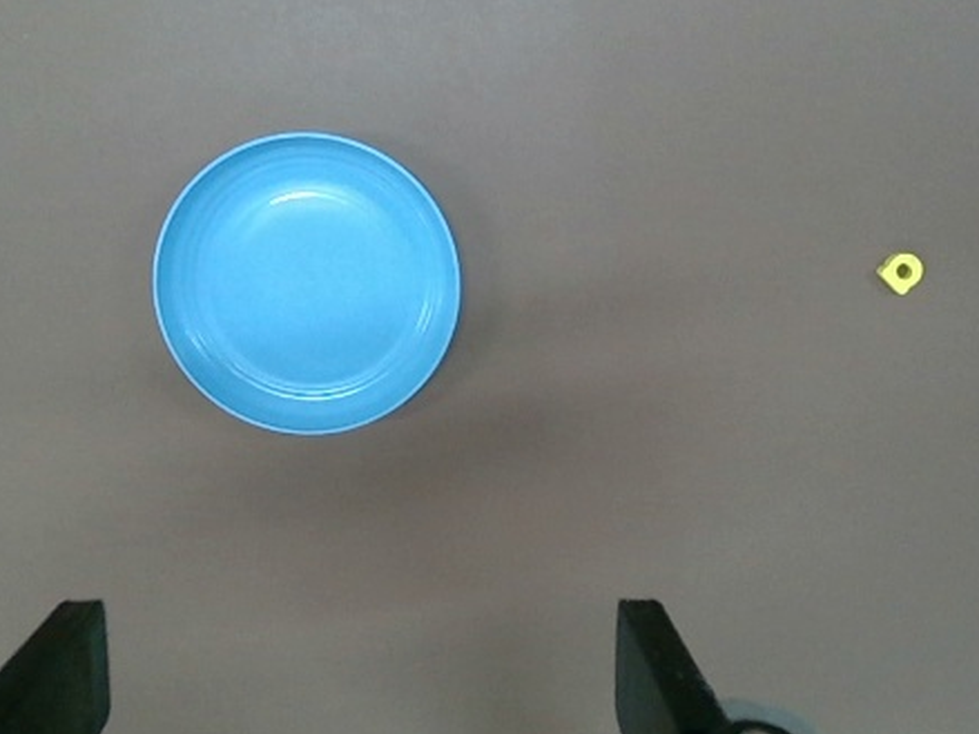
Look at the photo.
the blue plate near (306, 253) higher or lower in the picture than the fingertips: Higher.
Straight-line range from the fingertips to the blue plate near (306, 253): 424mm.
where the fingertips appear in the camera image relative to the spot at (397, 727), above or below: Above.
